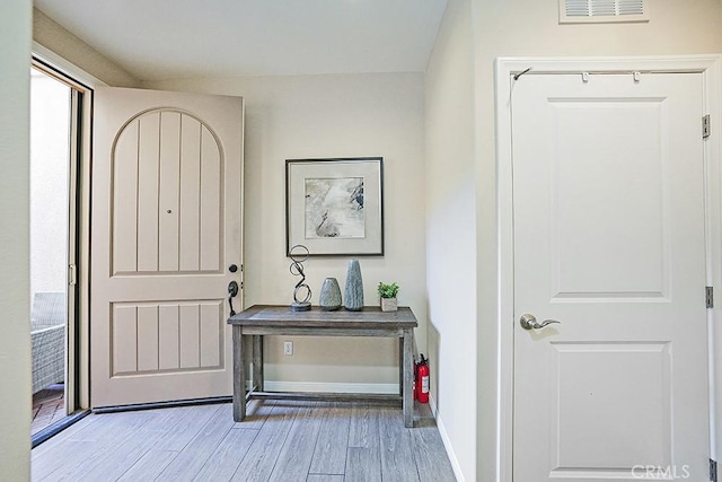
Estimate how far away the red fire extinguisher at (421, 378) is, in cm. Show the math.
Opposite edges: (422, 353), (421, 403)
True span ≈ 39.2 cm
Apparent span = sqrt((422 - 421)^2 + (403 - 353)^2) = 50 px
Focal length ≈ 350 px
Depth = focal length * true span / apparent span = 350 * 39.2 / 50 = 274.4 cm
